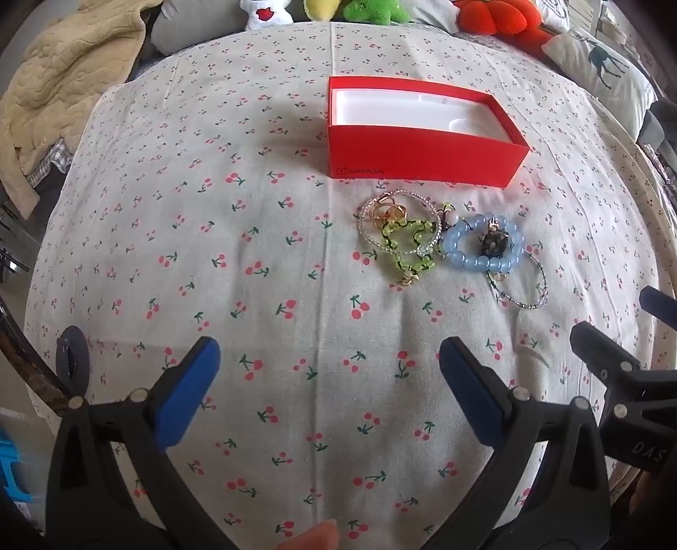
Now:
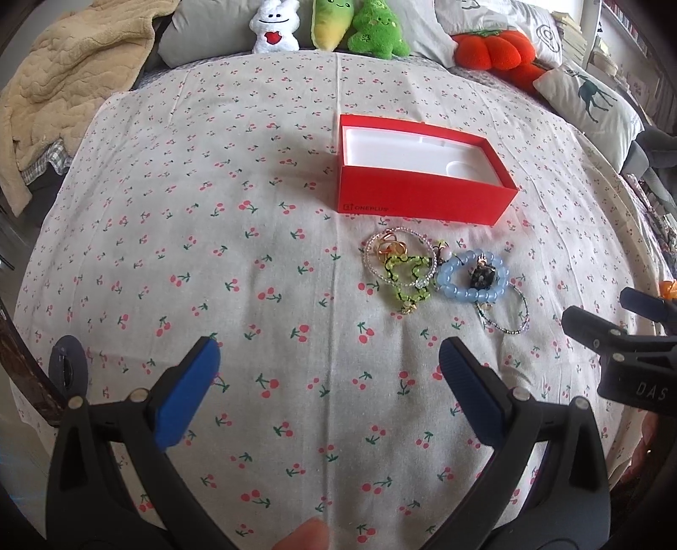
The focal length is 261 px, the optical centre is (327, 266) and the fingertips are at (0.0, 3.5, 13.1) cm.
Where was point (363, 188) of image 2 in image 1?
[355, 148]
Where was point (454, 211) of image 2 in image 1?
[461, 172]
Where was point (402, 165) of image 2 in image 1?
[398, 121]
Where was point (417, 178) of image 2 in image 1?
[416, 134]
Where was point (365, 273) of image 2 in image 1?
[360, 241]
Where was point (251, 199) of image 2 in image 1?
[239, 171]
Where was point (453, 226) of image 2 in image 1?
[460, 189]
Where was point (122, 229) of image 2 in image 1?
[117, 215]
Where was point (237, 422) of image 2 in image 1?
[221, 406]
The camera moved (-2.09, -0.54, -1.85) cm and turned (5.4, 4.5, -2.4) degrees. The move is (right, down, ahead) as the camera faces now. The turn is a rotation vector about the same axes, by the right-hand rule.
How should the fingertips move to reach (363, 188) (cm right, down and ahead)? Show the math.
Match in image 1: (355, 148)
Lens distortion: small
Corrected for the turn = (355, 148) rotated by (-5.4, -4.5, 2.4) degrees = (338, 178)
Parallax in x = 338 - 363 = -25 px
Pixels from centre = 338 - 327 = 11 px
Depth = (focal length * move right - pixels from centre * move ahead) / parallax = (261 * (-2.09) - 11 * (-1.85)) / (-25) = (-545.49 - (-20.35)) / (-25) = -525.14 / (-25) = 21.0 cm
Right of the camera: about 3.0 cm
Down from the camera: about -6.6 cm
Offset = (right, down, depth) - fingertips = (3.0, -6.6, 21.0) - (0.0, 3.5, 13.1) = (3.0, -10.1, 7.9) cm
Between the fingers? no
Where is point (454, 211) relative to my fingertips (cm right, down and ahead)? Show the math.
Match in image 1: (461, 172)
Lens distortion: too large to triangulate
Estimated depth: about 23.2 cm
Right of the camera: about 12.6 cm
Down from the camera: about -5.4 cm
Offset = (right, down, depth) - fingertips = (12.6, -5.4, 23.2) - (0.0, 3.5, 13.1) = (12.6, -8.9, 10.1) cm
Between the fingers? no
